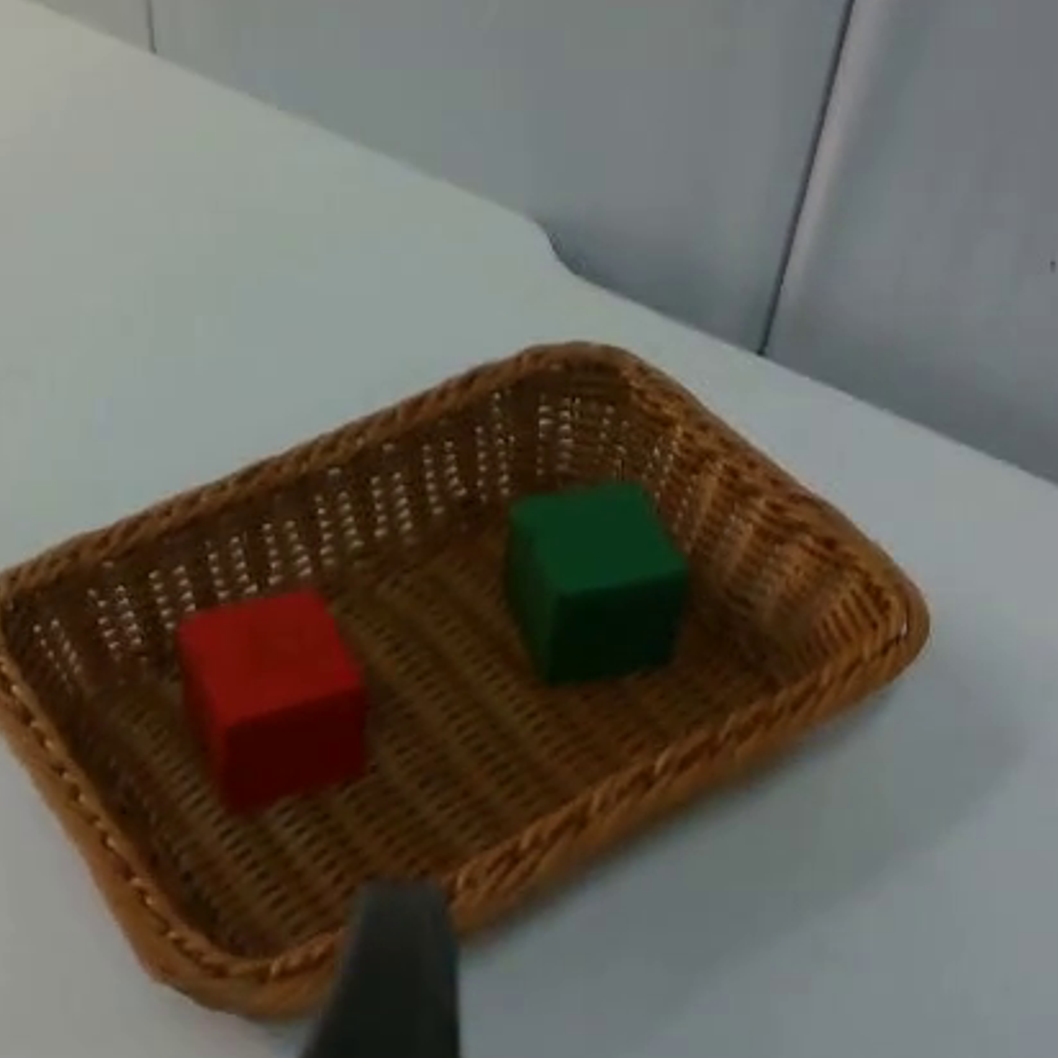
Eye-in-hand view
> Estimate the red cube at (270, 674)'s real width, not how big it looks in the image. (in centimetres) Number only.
5.9
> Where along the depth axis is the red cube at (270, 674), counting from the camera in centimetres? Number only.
50.8
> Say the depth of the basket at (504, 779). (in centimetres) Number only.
54.4
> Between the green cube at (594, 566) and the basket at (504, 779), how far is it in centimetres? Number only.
8.1
